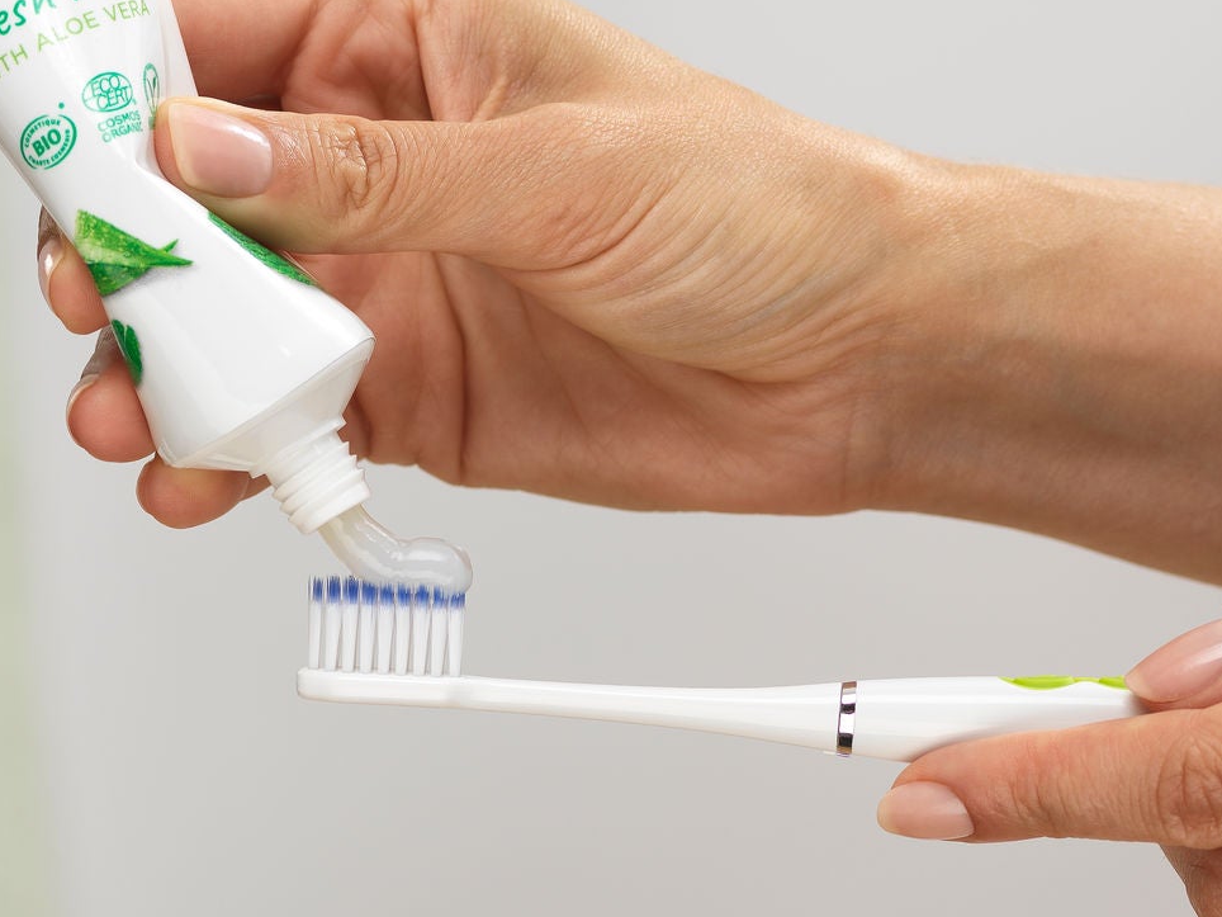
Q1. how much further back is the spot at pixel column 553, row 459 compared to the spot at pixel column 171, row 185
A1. 132 millimetres.

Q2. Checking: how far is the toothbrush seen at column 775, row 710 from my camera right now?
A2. 475 millimetres.

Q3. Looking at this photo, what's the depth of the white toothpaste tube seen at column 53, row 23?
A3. 459 millimetres.

